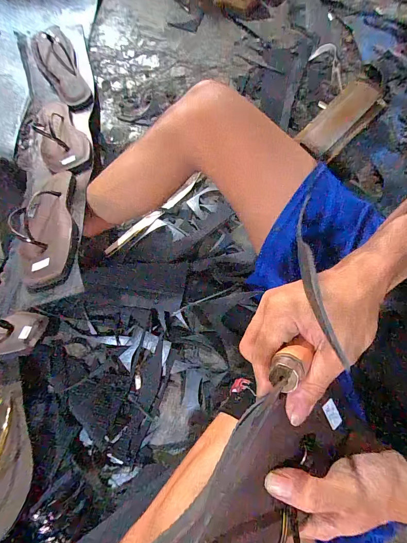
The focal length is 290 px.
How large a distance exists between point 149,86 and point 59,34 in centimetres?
23.1

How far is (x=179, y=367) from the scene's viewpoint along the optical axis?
0.502 meters

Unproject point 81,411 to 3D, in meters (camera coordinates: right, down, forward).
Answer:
(-0.202, 0.232, 0.483)

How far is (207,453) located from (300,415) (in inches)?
7.11

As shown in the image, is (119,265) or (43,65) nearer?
(119,265)

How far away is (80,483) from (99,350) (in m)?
0.197

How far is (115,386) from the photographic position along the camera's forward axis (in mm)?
497

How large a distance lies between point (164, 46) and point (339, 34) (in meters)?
0.449

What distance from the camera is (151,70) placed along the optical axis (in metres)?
0.674

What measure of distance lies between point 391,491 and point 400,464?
2.6 centimetres

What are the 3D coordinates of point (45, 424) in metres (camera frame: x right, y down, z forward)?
(-0.252, 0.244, 0.464)

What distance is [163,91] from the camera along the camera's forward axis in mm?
667

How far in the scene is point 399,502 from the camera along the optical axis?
0.211m

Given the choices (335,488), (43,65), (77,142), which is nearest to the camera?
(335,488)

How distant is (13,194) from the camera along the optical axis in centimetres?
53.1

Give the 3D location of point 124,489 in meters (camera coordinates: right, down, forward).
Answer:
(-0.121, 0.337, 0.451)

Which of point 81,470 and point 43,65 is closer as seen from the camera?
point 81,470

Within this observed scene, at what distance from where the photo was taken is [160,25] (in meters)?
0.688

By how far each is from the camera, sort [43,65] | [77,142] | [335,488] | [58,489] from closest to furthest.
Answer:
1. [335,488]
2. [58,489]
3. [77,142]
4. [43,65]

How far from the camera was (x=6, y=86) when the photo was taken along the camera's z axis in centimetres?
65.6

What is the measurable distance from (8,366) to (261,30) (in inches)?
35.84

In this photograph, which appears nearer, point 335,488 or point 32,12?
point 335,488

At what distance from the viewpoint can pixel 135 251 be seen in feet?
1.804
